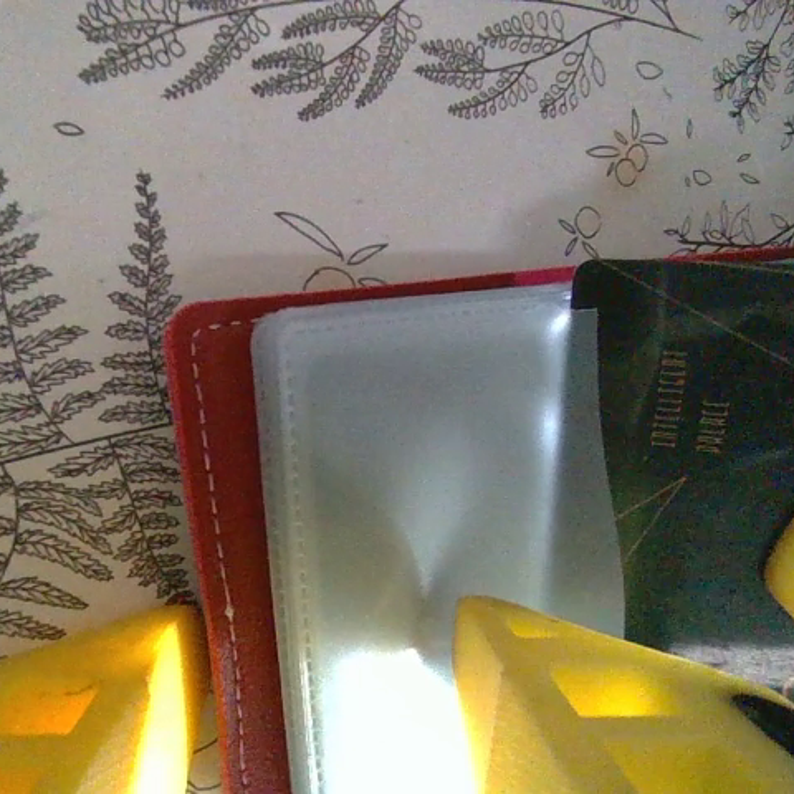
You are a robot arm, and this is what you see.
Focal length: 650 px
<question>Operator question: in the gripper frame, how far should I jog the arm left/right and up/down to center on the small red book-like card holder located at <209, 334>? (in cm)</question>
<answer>1.5 centimeters to the left; 4.4 centimeters up.</answer>
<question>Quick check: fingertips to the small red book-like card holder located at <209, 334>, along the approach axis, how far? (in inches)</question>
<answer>0.3 inches.</answer>
